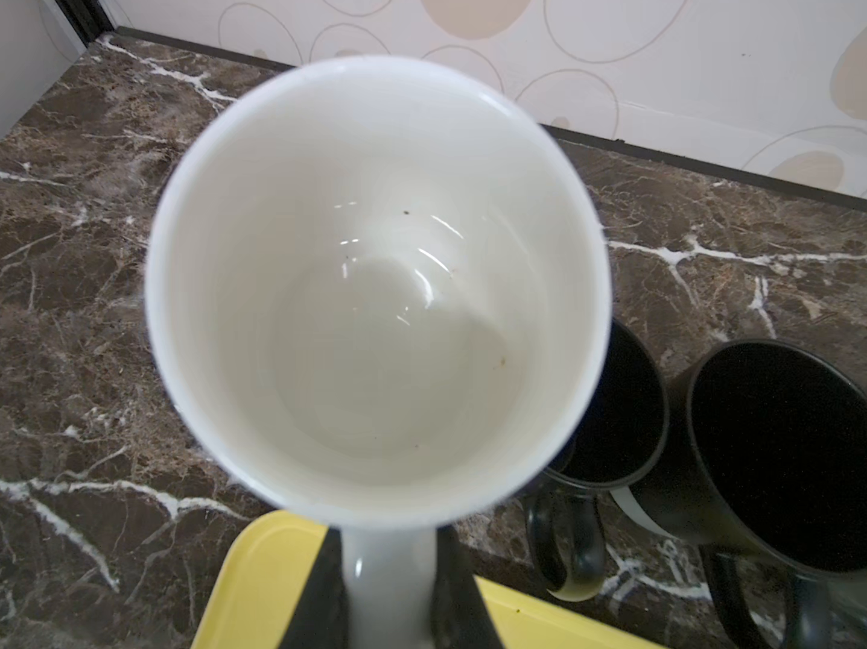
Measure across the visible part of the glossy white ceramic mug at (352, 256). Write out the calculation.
Actual span ≈ 7.9 cm
Endpoints: (244, 97), (513, 492)
Span in the image = √((513 − 244)² + (492 − 97)²) = 478 px
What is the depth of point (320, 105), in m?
0.082
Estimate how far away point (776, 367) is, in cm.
19.1
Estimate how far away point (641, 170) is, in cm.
36.3
